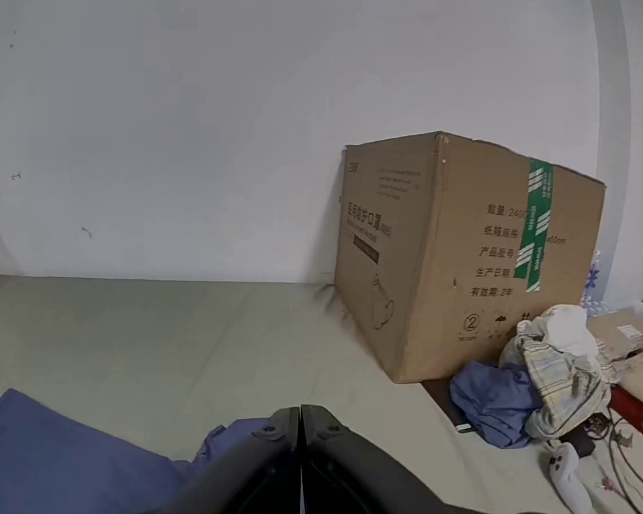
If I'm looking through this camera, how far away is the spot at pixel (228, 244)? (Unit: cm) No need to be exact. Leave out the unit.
110

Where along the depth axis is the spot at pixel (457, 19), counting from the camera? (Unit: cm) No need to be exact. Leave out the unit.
101

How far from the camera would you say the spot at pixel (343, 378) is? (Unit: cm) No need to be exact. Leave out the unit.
63

